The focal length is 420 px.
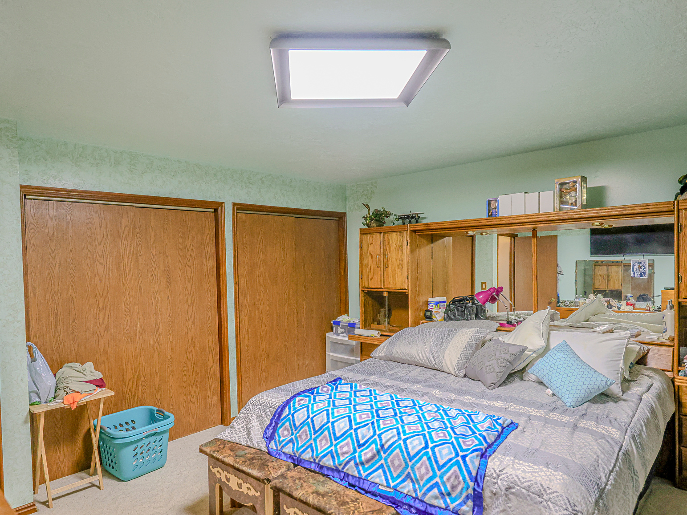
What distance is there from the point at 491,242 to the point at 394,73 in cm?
235

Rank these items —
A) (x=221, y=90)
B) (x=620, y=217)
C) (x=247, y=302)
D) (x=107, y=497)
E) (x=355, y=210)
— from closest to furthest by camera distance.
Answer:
(x=221, y=90), (x=107, y=497), (x=620, y=217), (x=247, y=302), (x=355, y=210)

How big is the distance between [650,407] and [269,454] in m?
2.12

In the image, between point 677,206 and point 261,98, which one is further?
point 677,206

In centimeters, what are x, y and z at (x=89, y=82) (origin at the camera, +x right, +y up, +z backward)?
(-121, 83, -195)

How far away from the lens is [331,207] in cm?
486

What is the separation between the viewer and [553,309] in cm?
352

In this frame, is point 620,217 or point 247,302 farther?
point 247,302

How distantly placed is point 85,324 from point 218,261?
120 cm

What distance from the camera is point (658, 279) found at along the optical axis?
10.2 feet

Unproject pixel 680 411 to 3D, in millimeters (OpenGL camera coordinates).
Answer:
(2133, -980, -2792)

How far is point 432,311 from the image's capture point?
4.11 meters

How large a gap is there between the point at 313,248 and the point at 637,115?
298 cm

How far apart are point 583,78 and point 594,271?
1741mm

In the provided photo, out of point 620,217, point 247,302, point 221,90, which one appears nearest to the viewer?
point 221,90

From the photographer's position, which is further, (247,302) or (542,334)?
(247,302)

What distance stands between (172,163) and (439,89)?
2.31 metres

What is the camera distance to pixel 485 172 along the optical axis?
3.91 meters

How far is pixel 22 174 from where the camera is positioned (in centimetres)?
269

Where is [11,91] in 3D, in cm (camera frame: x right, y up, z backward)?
(-165, 82, -202)

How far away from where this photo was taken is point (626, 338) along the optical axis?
2.71 meters

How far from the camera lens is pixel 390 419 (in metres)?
2.08

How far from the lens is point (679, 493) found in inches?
107
